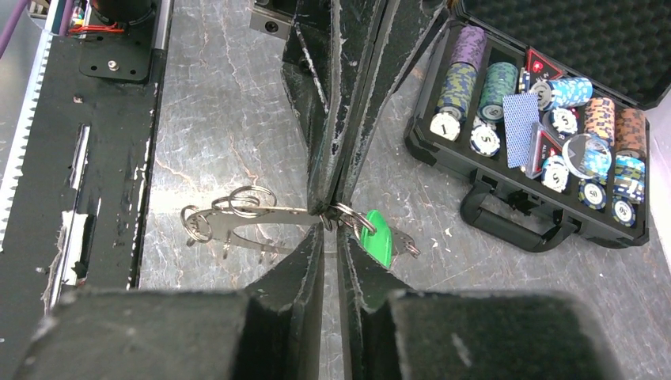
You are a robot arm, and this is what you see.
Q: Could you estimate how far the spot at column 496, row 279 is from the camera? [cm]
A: 42.6 centimeters, roughly.
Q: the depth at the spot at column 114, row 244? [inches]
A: 13.5 inches or so.
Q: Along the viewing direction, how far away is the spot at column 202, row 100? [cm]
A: Close to 40.7 centimeters.
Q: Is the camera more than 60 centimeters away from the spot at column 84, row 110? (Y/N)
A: N
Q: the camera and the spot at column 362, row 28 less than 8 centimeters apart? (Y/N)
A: N
